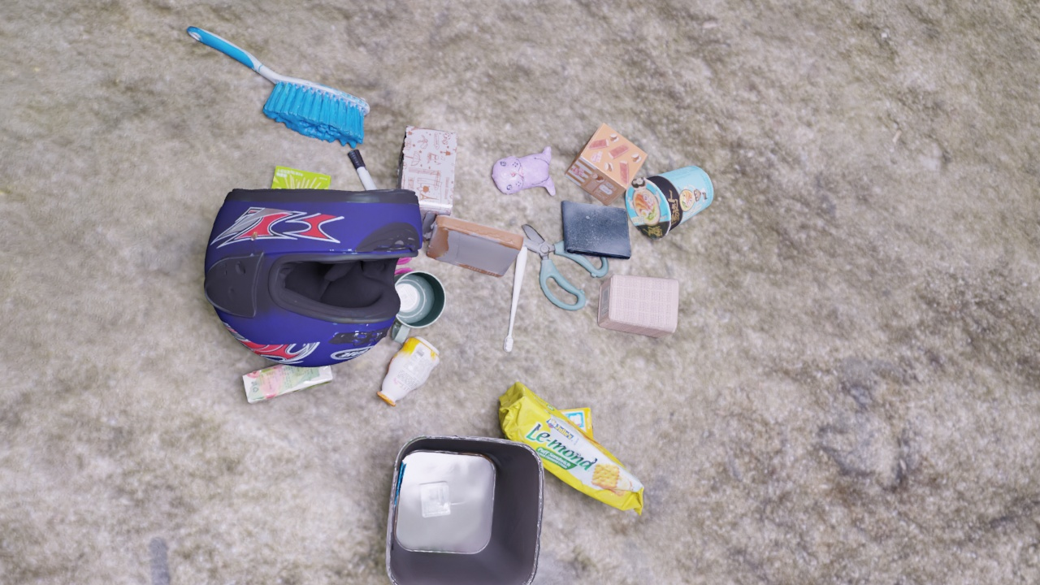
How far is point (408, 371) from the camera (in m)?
1.103
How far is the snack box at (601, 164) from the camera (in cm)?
125.6
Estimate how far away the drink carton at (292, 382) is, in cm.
110.1
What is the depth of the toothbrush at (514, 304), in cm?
121.3
